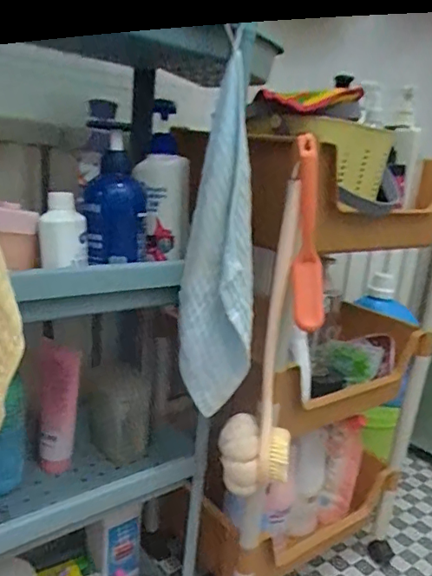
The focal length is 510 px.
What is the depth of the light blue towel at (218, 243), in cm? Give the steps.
Opposite edges: (238, 25), (236, 390)
Physical size ≈ 43.2 cm
Apparent size = √((238 - 236)² + (390 - 25)²) = 365 px
Distance from the camera = focal length × physical size / apparent size = 510 × 43.2 / 365 = 60.4 cm
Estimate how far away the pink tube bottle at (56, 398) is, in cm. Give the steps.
Opposite edges: (61, 345), (51, 473)
Physical size ≈ 18.9 cm
Apparent size = √((61 - 51)² + (473 - 345)²) = 128 px
Distance from the camera = focal length × physical size / apparent size = 510 × 18.9 / 128 = 75.3 cm
